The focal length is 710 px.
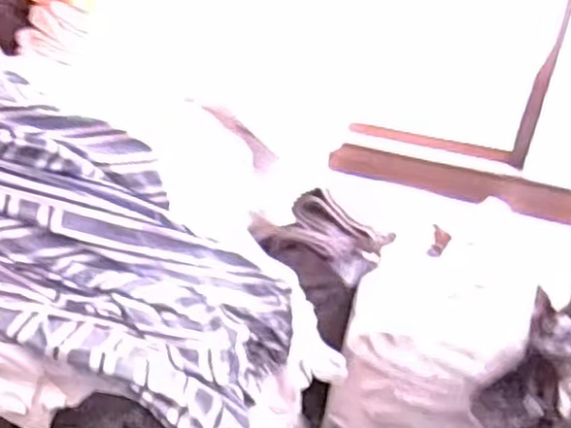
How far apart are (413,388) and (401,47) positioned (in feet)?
2.35

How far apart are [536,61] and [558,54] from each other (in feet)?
0.12

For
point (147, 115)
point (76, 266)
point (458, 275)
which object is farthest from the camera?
point (147, 115)

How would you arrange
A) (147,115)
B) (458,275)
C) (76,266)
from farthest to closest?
1. (147,115)
2. (458,275)
3. (76,266)

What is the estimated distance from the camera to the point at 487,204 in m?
1.50

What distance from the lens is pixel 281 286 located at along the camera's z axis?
998mm

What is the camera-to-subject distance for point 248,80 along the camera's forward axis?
63.04 inches

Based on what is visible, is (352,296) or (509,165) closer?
(352,296)

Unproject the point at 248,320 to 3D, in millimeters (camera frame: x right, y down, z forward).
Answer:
(-52, 147, 973)

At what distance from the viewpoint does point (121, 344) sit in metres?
0.83

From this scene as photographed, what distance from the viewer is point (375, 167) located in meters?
1.54

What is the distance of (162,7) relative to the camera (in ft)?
5.05

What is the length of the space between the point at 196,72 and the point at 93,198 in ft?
2.46

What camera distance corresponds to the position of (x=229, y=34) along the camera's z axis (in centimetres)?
158.1

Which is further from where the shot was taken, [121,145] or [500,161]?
[500,161]

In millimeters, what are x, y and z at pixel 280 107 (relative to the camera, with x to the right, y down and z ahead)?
(-20, -228, 1597)

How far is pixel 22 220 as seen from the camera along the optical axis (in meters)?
0.83

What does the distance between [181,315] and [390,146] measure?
758mm

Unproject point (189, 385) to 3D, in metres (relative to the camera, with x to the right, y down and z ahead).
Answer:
(-0.115, 0.210, 0.846)

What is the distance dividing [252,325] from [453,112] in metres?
0.78

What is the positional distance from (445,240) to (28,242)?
819mm

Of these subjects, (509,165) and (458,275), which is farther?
(509,165)

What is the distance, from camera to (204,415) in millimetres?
838
